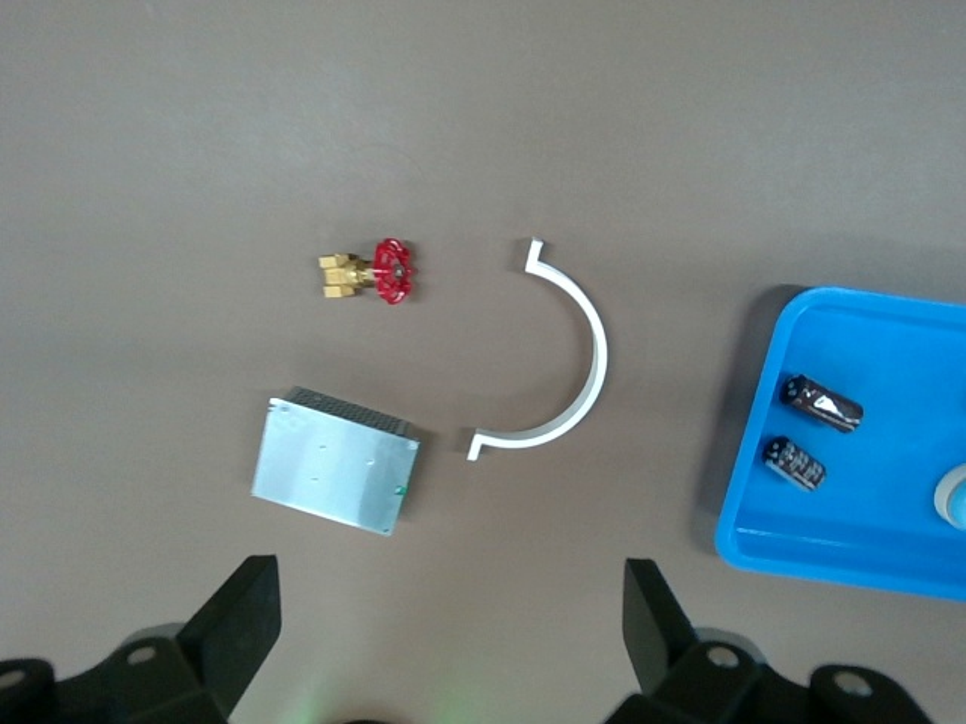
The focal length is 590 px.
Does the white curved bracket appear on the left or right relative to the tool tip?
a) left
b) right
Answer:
b) right
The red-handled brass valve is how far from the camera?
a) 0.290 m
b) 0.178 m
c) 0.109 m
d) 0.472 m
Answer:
d) 0.472 m
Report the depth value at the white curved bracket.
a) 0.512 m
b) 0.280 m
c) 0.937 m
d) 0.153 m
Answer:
a) 0.512 m
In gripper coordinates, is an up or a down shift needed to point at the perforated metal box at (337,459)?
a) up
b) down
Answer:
b) down
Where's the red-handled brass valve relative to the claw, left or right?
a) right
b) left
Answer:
b) left
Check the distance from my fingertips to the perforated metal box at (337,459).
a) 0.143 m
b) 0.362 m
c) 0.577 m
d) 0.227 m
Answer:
b) 0.362 m
